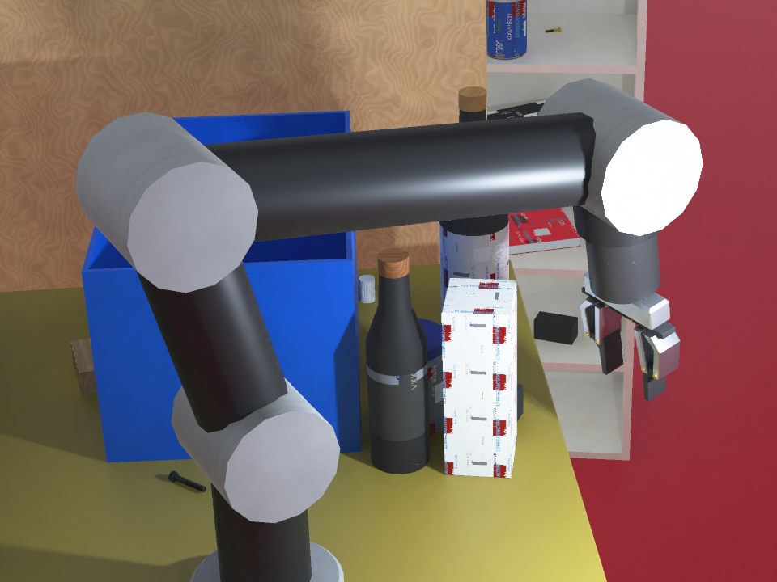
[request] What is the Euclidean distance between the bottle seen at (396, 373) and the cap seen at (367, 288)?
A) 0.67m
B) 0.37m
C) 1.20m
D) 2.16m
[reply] B
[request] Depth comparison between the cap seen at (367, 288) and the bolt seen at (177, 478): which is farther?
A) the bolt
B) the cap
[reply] B
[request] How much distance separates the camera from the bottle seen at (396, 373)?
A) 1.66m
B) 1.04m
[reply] A
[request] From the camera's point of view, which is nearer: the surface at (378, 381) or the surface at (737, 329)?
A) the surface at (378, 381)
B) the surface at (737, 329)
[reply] A
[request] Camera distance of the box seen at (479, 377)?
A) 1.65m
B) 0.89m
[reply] A
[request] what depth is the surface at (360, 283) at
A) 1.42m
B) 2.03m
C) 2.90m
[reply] B
